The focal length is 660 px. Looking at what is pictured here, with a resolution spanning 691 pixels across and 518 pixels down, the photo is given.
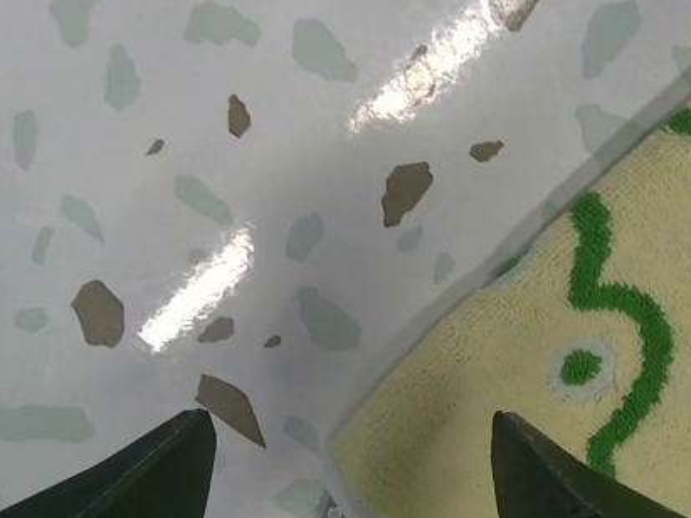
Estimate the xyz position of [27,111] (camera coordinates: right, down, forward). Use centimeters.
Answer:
(-8.3, -3.8, 18.0)

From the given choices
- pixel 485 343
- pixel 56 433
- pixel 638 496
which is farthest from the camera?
pixel 56 433

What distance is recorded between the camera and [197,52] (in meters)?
0.17

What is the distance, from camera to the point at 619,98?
0.17 m

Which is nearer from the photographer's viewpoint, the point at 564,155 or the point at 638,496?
the point at 638,496

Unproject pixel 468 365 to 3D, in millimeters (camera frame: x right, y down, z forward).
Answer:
(33, 29, 173)

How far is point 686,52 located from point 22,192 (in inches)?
7.04

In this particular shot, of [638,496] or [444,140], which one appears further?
[444,140]

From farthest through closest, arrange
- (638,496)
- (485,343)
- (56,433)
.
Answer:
(56,433) > (485,343) > (638,496)

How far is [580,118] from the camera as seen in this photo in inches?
6.75

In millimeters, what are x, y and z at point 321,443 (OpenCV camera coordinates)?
(-7, 54, 188)

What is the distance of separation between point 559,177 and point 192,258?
10.1cm

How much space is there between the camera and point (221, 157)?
178mm

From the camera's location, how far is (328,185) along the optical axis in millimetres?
178

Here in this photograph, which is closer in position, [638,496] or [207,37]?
[638,496]

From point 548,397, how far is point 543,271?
3.8 centimetres

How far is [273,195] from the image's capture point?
0.588 feet

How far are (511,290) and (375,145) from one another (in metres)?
0.05

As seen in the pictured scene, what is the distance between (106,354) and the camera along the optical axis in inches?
7.41

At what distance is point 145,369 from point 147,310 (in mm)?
17

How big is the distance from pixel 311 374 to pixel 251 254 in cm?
3.8

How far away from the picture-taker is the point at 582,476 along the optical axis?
0.10 metres

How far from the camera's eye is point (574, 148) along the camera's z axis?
0.566 feet
